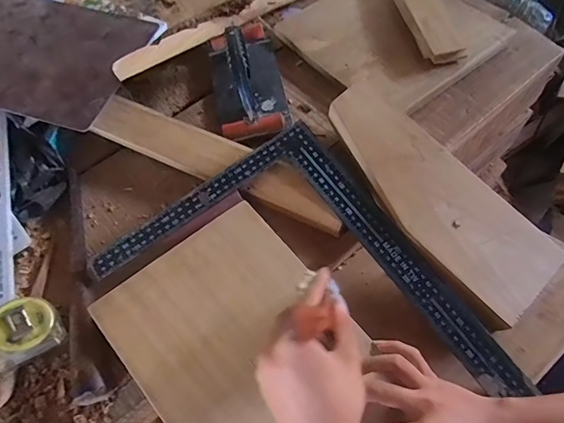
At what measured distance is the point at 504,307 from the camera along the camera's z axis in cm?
40.7

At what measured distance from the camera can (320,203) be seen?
47.4 centimetres

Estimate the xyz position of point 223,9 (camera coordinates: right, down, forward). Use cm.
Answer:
(-8.6, -30.7, 66.5)

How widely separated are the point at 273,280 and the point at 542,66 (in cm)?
50.7

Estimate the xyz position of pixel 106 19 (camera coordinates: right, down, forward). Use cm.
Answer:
(-24.4, -26.8, 62.9)

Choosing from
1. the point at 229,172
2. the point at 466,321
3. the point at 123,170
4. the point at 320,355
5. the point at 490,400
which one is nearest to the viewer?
the point at 320,355

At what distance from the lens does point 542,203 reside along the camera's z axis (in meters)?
1.045

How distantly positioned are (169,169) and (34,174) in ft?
0.555

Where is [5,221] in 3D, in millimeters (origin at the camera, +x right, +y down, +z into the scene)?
(-318, 15, 511)

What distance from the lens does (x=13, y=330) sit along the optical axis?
0.426 meters

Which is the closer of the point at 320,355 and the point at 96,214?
the point at 320,355

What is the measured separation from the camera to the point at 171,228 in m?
0.478

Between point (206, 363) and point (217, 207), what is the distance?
0.177 meters

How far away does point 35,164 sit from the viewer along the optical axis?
0.566m

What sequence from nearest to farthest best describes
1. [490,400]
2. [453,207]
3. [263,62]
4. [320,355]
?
[320,355] < [490,400] < [453,207] < [263,62]

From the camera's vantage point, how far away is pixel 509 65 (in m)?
0.576

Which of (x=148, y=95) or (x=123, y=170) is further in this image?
(x=148, y=95)

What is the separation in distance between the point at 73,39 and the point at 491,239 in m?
0.611

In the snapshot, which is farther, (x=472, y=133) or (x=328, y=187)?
(x=472, y=133)

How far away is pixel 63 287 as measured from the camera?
0.484 metres

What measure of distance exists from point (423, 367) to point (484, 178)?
516 mm

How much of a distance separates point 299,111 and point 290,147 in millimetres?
106

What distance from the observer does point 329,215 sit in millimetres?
466
